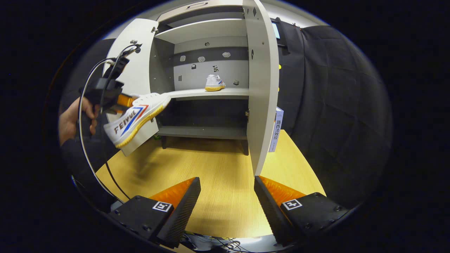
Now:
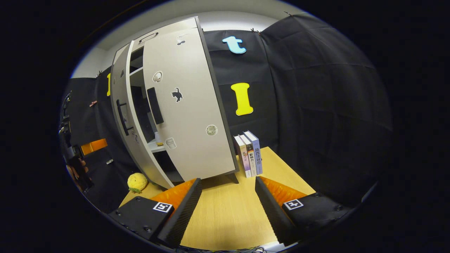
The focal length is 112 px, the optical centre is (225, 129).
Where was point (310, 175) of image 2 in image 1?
hidden
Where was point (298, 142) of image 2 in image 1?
[312, 136]
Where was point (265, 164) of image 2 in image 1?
[279, 144]
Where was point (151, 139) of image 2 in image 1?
[171, 90]
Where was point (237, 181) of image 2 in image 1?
[247, 152]
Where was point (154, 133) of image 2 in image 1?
[175, 88]
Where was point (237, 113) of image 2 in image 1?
hidden
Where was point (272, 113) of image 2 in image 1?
[296, 100]
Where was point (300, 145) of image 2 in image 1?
[313, 140]
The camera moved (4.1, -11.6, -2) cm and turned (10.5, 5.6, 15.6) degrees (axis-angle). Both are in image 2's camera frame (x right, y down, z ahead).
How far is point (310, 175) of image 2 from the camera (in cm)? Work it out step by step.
Match in image 1: hidden, so can't triangulate
Depth ~ 69.3 cm
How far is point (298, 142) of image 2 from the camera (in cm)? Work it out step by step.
Match in image 1: (312, 136)
Lens distortion: too large to triangulate
Depth ~ 83.0 cm
